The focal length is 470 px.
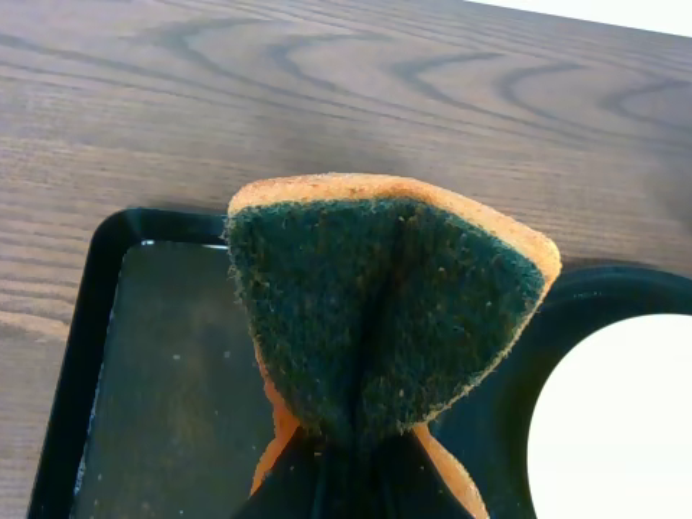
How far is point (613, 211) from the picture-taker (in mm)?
385

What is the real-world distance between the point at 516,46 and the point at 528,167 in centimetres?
13.5

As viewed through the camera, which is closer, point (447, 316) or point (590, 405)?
point (447, 316)

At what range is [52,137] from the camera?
33.7 cm

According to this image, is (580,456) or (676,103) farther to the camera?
(676,103)

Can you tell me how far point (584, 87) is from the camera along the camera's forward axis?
0.433 metres

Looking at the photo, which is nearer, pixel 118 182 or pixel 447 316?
pixel 447 316

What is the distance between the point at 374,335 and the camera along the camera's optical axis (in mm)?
74

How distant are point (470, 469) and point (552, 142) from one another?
0.914 feet

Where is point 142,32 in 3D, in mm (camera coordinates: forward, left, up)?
(382, 166, 185)

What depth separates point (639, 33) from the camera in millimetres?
472

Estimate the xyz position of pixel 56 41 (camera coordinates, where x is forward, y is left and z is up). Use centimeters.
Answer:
(36.7, 22.7, 17.1)

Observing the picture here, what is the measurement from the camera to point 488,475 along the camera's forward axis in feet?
0.960

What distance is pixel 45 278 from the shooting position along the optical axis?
11.84 inches

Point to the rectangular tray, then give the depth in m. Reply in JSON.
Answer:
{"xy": [105, 389], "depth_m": 0.279}

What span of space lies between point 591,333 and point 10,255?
0.399m

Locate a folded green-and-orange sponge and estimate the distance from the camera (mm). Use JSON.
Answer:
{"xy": [378, 325], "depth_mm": 74}

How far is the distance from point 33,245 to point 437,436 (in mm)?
290

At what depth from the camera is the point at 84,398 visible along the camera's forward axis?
26.7 centimetres
